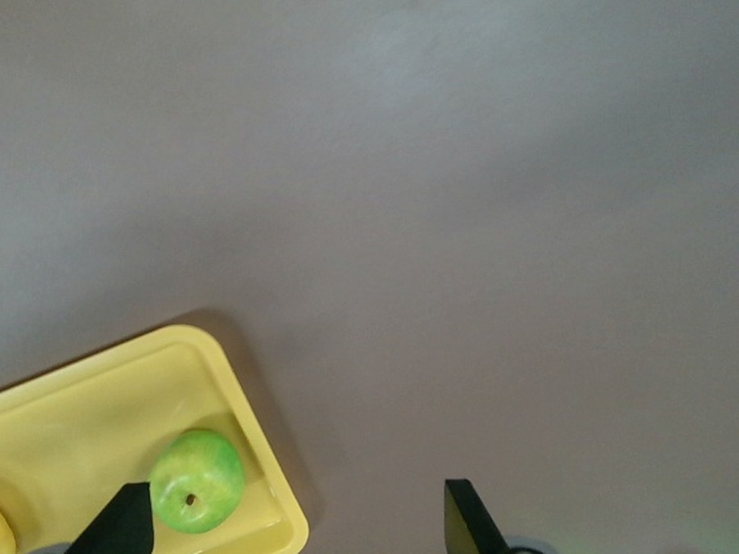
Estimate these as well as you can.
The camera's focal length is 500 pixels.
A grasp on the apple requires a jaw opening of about 3 inches.
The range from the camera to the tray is 17 inches.
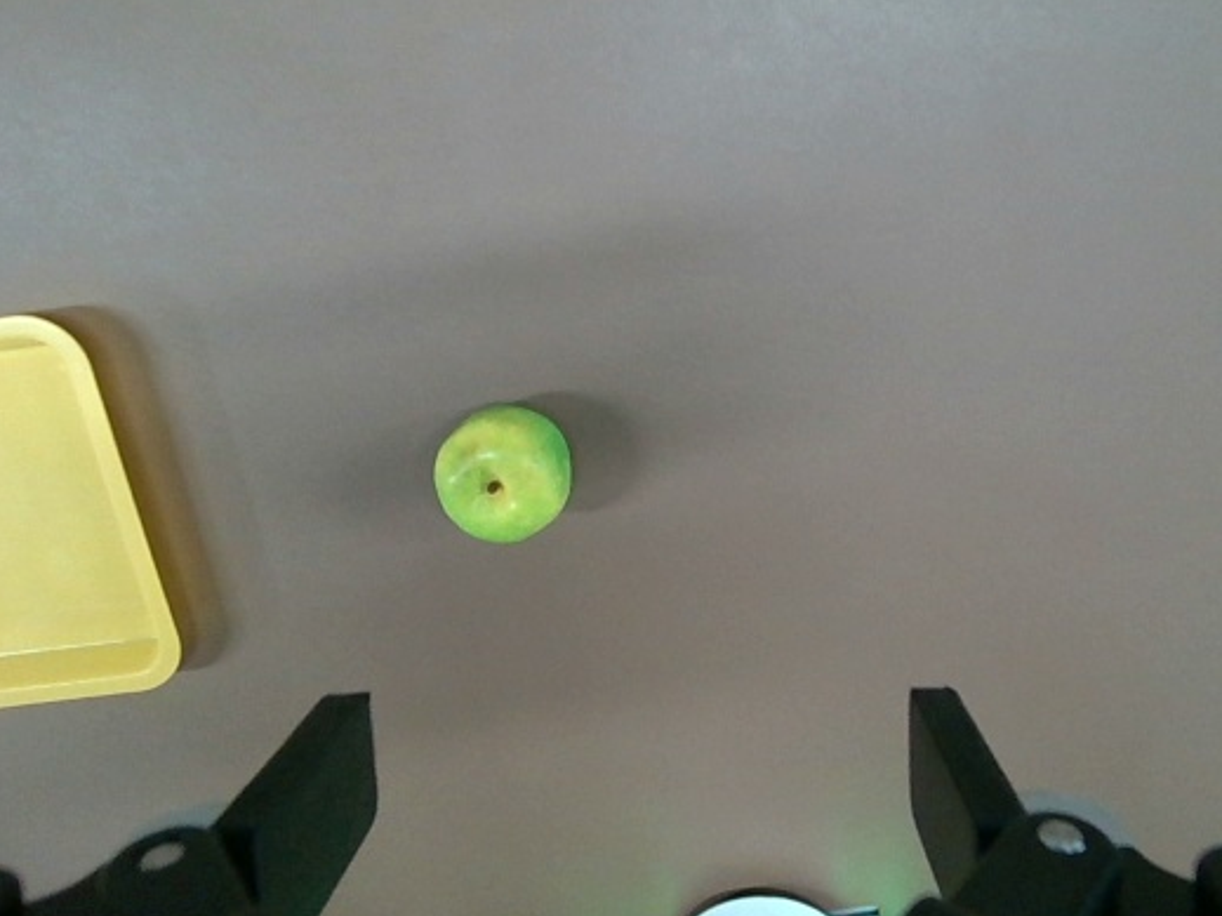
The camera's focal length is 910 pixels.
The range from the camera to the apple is 21 inches.
